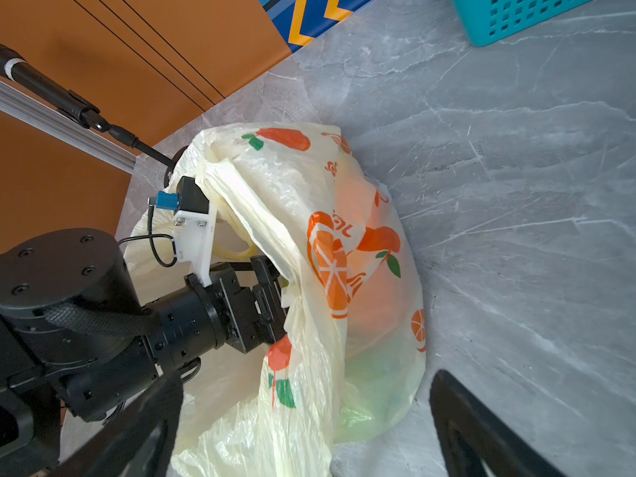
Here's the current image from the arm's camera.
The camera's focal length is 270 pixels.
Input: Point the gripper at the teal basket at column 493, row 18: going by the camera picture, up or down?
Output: up
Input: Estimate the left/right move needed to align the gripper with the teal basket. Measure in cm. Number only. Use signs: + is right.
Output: +19.7
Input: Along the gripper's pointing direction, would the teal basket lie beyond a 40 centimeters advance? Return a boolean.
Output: False
